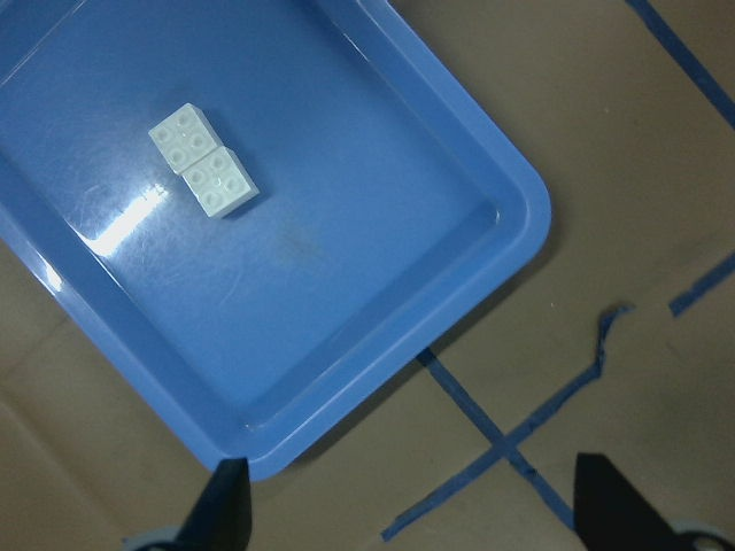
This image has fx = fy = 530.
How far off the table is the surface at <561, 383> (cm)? 0.0 cm
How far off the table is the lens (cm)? 34.0 cm
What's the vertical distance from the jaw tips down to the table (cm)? 18.4 cm
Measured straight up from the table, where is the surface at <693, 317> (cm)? 0.0 cm
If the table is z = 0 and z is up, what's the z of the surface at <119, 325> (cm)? 2.3 cm
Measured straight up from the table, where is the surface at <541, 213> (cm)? 3.3 cm
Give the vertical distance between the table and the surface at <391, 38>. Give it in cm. 3.1 cm
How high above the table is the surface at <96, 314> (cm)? 3.1 cm
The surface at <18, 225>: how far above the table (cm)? 3.1 cm
